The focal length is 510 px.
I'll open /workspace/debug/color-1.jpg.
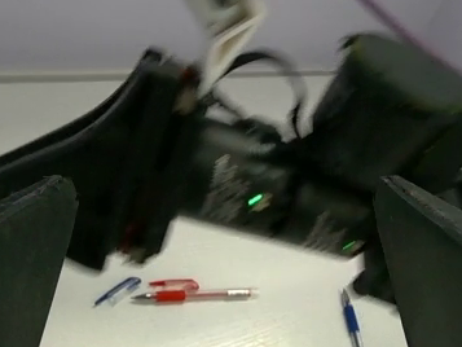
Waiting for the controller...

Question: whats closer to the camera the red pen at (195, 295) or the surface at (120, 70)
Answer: red pen at (195, 295)

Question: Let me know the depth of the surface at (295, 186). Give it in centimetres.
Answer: 24.7

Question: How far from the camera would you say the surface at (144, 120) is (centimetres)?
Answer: 21.3

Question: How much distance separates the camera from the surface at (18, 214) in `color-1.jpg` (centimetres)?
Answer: 11.7

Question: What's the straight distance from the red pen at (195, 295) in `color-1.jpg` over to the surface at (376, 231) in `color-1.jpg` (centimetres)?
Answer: 30.8

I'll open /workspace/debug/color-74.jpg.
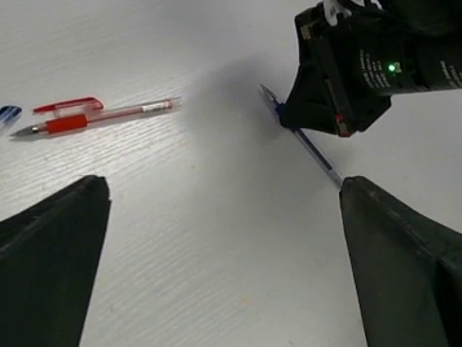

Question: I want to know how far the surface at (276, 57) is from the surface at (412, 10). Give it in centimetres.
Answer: 22.1

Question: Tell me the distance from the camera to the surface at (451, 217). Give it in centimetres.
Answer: 50.5

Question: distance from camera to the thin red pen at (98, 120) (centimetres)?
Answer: 39.4

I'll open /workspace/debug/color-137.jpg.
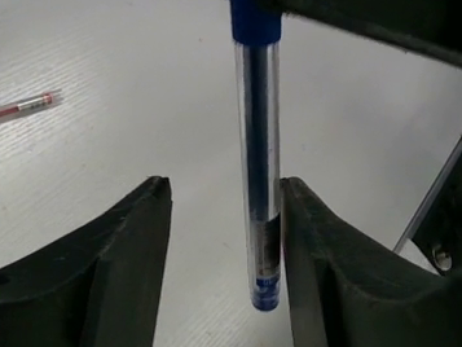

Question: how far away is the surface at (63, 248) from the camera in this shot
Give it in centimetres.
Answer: 9.3

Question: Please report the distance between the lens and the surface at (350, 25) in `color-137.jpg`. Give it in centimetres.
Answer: 10.6

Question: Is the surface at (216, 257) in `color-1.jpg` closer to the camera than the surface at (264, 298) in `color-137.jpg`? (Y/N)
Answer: N

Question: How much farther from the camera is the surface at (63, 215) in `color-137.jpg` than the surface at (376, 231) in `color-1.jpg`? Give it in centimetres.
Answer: 10.2

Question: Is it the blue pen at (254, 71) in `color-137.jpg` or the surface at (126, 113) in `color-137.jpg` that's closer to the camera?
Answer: blue pen at (254, 71) in `color-137.jpg`

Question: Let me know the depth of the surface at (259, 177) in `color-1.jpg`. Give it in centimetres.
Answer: 24.0

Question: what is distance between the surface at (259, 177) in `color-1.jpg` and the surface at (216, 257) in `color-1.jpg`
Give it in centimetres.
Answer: 34.9

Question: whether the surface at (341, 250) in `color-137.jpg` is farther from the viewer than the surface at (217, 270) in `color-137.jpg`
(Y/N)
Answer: N

